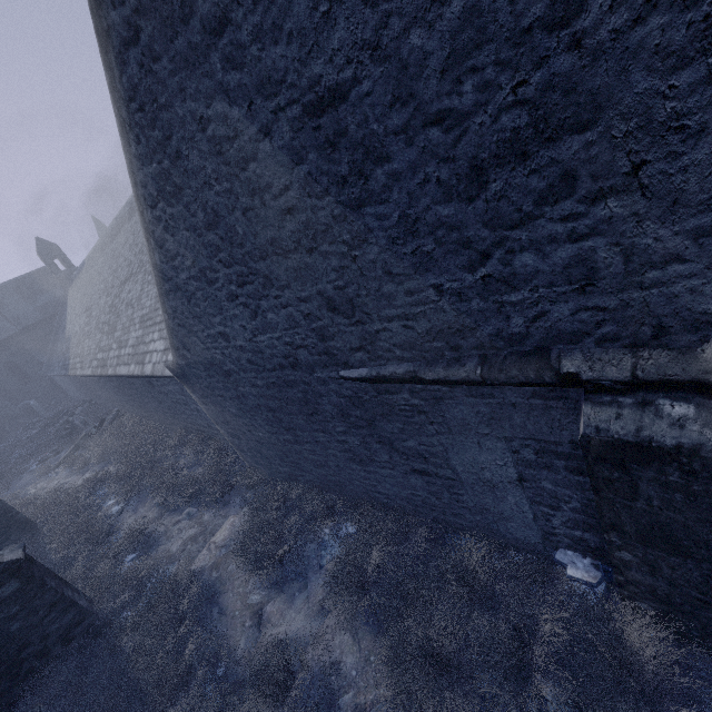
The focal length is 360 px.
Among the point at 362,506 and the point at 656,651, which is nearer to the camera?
the point at 656,651

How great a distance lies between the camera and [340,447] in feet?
16.9

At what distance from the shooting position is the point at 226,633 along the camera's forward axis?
17.0ft

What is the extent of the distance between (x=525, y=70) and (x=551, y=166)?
467mm

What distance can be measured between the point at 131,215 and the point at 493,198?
69.1 feet

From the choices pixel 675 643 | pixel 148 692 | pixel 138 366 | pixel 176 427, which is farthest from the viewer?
pixel 176 427

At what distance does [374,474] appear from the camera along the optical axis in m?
5.10

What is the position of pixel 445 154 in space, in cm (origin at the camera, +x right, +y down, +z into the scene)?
(55, -123, 217)

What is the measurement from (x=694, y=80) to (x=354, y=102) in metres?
1.69

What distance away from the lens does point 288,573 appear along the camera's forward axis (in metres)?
5.63

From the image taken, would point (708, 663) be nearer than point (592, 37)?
No

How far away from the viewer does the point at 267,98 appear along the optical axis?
2.57 metres

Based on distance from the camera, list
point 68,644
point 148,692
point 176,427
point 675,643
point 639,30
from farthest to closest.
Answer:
point 176,427 > point 68,644 > point 148,692 > point 675,643 > point 639,30

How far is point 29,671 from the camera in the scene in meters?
5.62

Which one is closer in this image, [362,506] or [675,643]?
[675,643]

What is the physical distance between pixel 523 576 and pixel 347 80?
4.93 metres

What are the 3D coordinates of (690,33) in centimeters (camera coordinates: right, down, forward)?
(129, -125, 138)

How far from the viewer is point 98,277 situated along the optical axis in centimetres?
2123

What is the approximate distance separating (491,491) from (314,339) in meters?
2.56

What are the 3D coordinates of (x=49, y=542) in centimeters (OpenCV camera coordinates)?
(-827, 503, 961)

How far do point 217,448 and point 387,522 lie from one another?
6.23m

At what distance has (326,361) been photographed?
4098mm

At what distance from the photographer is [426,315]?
9.70ft
